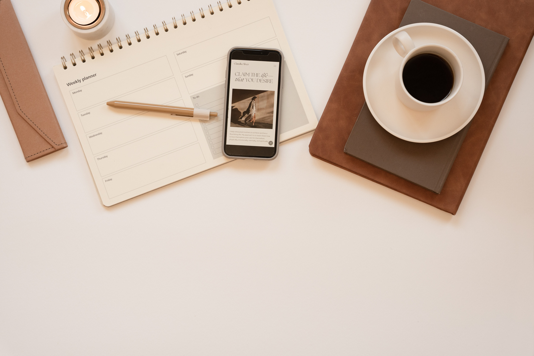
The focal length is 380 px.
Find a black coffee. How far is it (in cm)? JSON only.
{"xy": [428, 77], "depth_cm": 45.8}
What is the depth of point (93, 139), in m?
0.530
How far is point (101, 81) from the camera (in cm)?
53.1
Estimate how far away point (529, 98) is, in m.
0.522
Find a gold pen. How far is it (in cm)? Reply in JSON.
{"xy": [164, 109], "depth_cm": 52.3}
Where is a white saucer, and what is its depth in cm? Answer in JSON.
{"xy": [407, 116], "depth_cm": 47.9}
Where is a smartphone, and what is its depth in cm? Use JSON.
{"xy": [252, 103], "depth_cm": 52.5}
